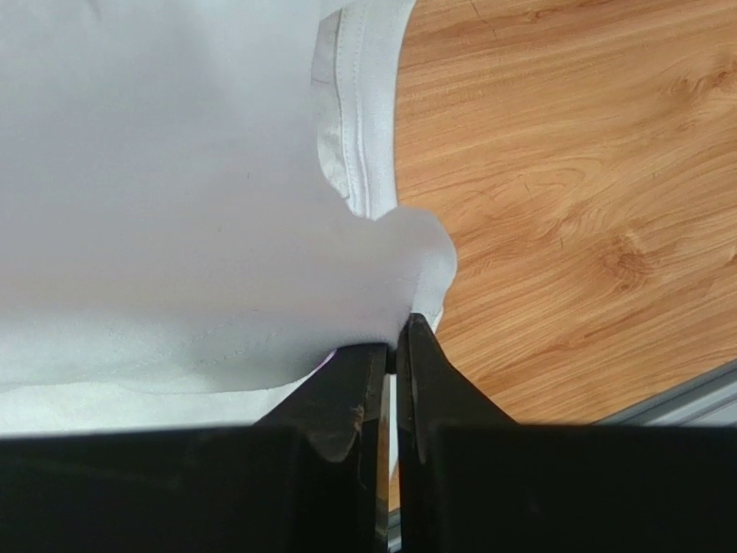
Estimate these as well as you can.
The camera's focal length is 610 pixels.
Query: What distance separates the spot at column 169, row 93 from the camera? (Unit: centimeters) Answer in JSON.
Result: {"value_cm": 21.5}
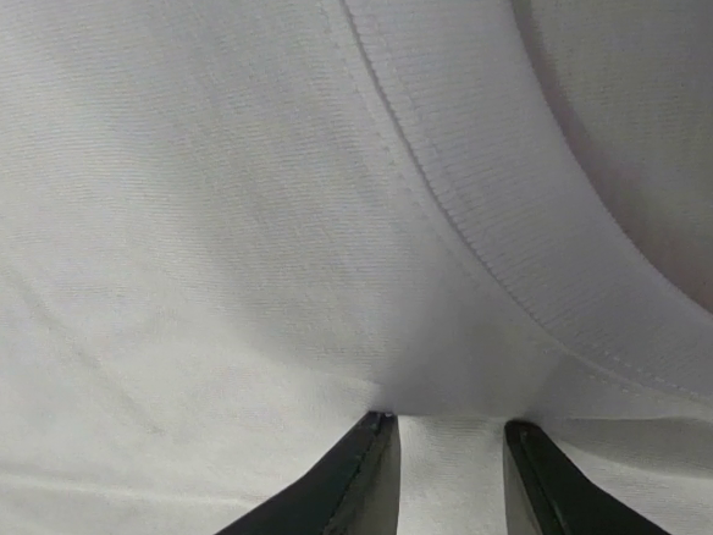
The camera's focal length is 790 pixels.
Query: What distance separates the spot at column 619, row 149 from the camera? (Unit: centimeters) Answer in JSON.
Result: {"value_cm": 9.7}
